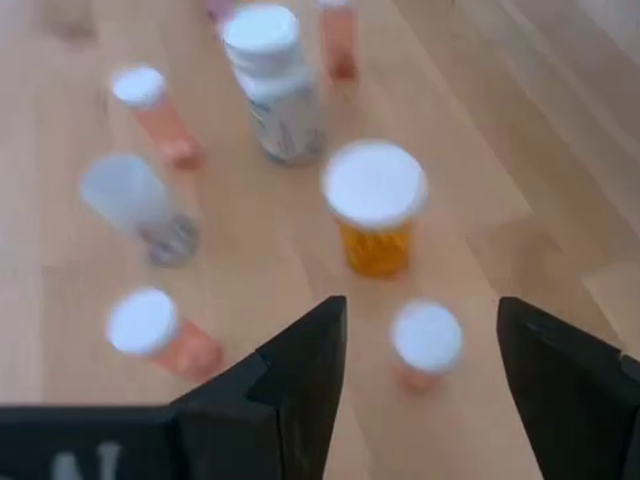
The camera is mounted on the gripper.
**Question:** Along the camera's depth axis, is the pink bottle seen at (336, 68) closer or farther than the white cap seen at (375, 179)?
**Answer:** farther

**Question:** In which vertical direction within the image would the gripper move away from the white bottle seen at (274, 75)?
**Answer:** down

**Question:** Identify the direction, left or right, in which the small bottle seen at (138, 82) must move to be horizontally centred in the picture.
**Answer:** right

**Question:** The white cap seen at (375, 179): which way does the white bottle seen at (274, 75) have to move to get there, right or left?
**Answer:** right

